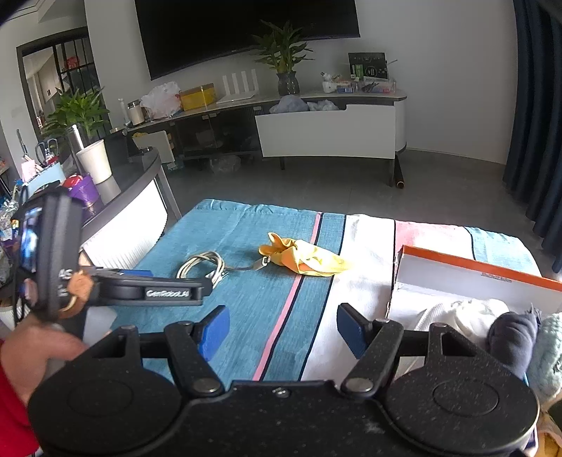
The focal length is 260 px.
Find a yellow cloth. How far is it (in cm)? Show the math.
Pixel: (303, 257)
Endpoints: (298, 273), (310, 243)
Apparent span = √((310 − 298)² + (273 − 243)²) = 32 px
Actual span ≈ 3.7 cm
Depth = focal length × actual span / apparent span = 260 × 3.7 / 32 = 30.1 cm
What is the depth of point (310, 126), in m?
0.97
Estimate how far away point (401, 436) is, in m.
0.04
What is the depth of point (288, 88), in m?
1.08
